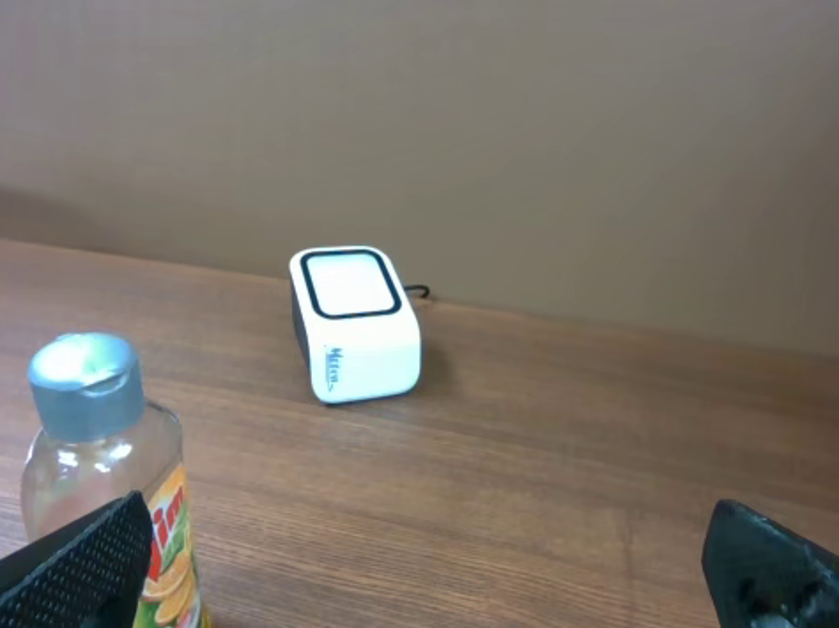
For alignment with the bottle at 105,451, would you move the gripper left or right? left
If the end effector travels 30 millimeters straight along where it's pointed, does it stop short of the bottle at 105,451? Yes or no? yes
